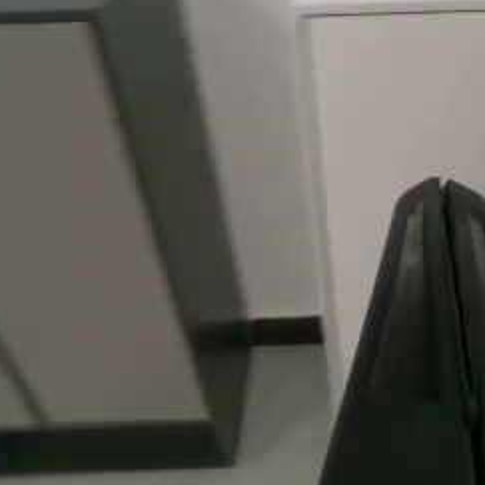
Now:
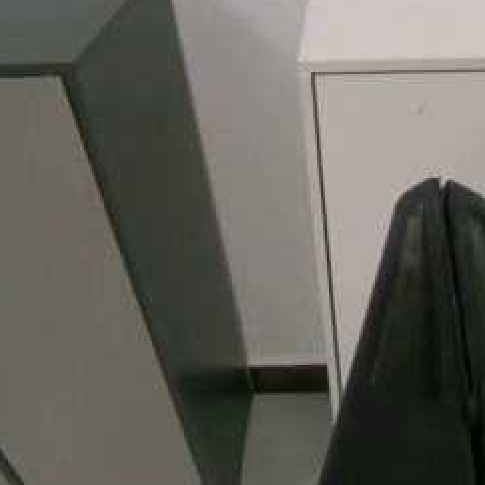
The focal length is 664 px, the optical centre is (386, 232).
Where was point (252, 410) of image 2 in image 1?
[251, 360]
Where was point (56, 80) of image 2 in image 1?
[83, 26]
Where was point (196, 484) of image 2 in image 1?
[204, 414]
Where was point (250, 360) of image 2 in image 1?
[250, 313]
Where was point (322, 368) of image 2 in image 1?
[315, 319]
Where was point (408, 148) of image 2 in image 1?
[386, 84]
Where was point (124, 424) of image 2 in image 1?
[139, 352]
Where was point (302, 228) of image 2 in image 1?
[296, 182]
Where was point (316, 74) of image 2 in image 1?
[307, 17]
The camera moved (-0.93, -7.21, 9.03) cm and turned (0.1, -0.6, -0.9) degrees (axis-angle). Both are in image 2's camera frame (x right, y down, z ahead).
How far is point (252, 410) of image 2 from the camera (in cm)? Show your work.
Same point in image 1: (251, 360)
Lens distortion: small
With the camera's turn undone = (251, 360) rotated by (-0.1, 0.6, 0.9) degrees = (256, 359)
Shift in y = 359 - 410 = -51 px
Pixels from centre = 359 - 232 = 127 px
Depth = (focal length * move down - pixels from centre * move ahead) / shift = (664 * (-7.21) - 127 * 9.03) / (-51) = (-4787.44 - 1146.81) / (-51) = -5934.25 / (-51) = 116.4 cm
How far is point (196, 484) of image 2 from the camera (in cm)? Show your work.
Same point in image 1: (204, 414)
Lens distortion: small
With the camera's turn undone = (204, 414) rotated by (-0.1, 0.6, 0.9) degrees = (209, 412)
Shift in y = 412 - 484 = -72 px
Pixels from centre = 412 - 232 = 180 px
Depth = (focal length * move down - pixels from centre * move ahead) / shift = (664 * (-7.21) - 180 * 9.03) / (-72) = (-4787.44 - 1625.4) / (-72) = -6412.84 / (-72) = 89.1 cm
